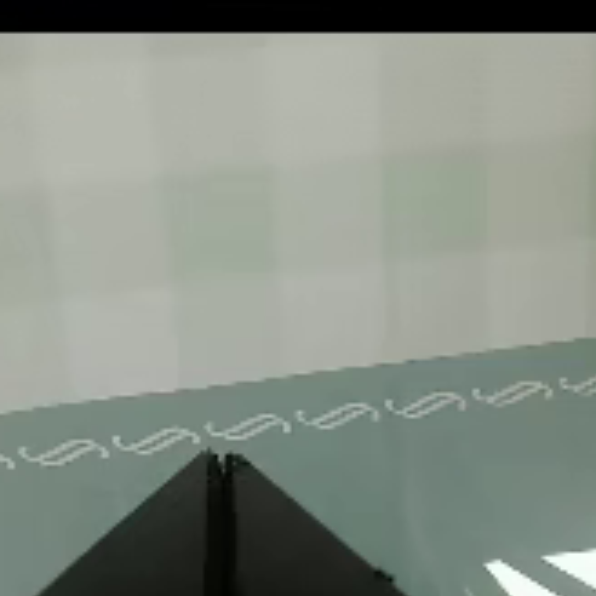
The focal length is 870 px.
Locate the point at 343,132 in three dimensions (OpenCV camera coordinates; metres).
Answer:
(0.016, -0.058, 0.313)

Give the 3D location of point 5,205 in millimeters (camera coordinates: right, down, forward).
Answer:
(-101, -32, 298)

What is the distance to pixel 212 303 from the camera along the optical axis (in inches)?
12.52

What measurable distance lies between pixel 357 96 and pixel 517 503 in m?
0.174

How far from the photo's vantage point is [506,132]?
1.063ft

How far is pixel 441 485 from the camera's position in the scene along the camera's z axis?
0.349 metres

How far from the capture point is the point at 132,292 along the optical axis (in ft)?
1.023

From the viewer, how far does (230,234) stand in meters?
0.314

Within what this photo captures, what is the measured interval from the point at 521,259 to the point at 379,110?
0.257 feet

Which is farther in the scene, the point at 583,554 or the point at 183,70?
the point at 583,554

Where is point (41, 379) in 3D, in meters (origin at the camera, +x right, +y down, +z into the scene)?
(-0.093, 0.030, 0.312)

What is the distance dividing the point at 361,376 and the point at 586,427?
9.5 cm

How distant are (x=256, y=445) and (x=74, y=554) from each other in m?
0.082

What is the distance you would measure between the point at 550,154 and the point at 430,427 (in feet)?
0.364

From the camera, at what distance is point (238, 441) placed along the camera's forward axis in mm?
330

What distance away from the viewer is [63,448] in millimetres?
319

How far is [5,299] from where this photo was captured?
0.304 meters

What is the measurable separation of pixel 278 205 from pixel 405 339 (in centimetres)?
7.1

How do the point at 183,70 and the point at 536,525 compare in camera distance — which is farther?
the point at 536,525

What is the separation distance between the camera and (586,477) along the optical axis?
359 millimetres
